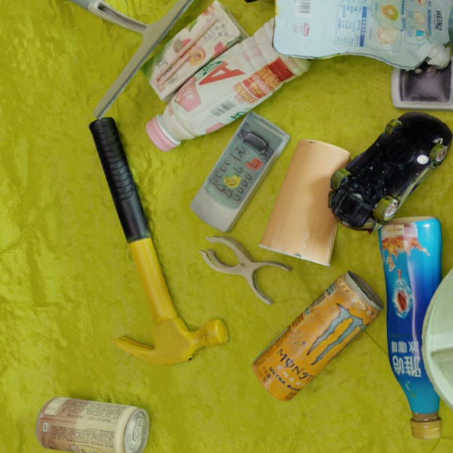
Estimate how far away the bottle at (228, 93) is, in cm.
77.4
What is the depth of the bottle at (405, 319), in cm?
69.9
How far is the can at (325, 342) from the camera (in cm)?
73.0
